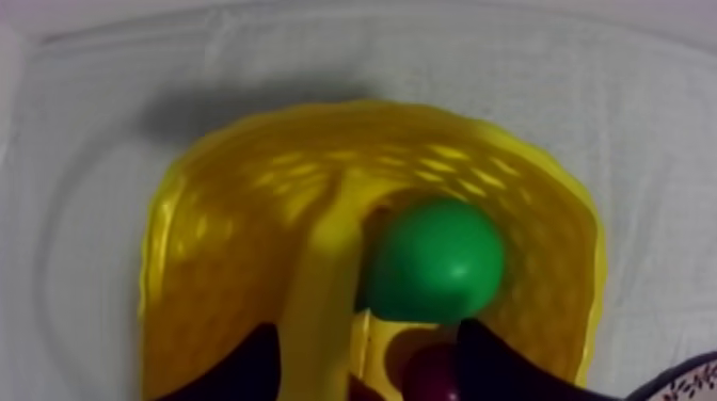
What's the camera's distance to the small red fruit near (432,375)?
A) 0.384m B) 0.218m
B
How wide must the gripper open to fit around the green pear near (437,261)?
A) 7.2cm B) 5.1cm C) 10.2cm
A
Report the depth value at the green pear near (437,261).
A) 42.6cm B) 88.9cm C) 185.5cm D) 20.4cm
D
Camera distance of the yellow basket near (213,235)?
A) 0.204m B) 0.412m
A
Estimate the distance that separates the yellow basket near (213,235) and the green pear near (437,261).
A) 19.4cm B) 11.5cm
B
